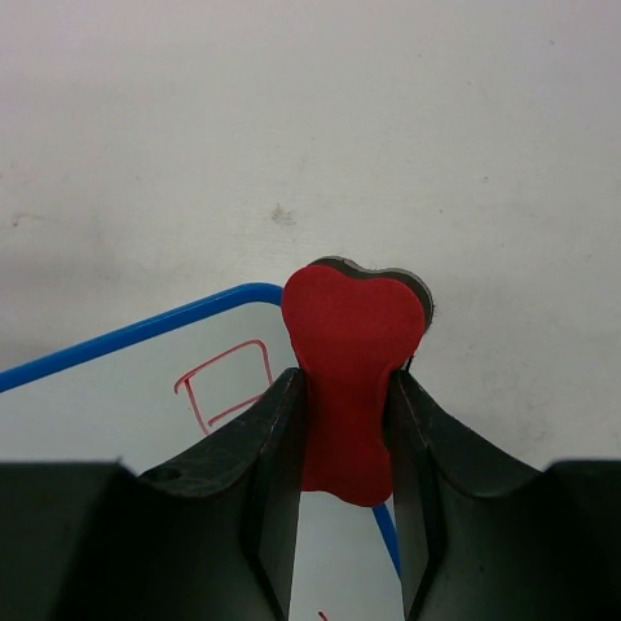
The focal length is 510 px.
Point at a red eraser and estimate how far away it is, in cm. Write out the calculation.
Position in the image: (357, 322)
Opposite edges: (315, 490), (365, 270)
Apparent size = √((365 − 315)² + (490 − 270)²) = 226 px
True size ≈ 6.3 cm
Depth = focal length × true size / apparent size = 510 × 6.3 / 226 = 14.2 cm
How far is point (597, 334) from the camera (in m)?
0.309
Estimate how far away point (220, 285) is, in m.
0.335
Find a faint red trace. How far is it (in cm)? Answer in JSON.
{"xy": [185, 381], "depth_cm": 17.3}
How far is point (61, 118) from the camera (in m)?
0.387
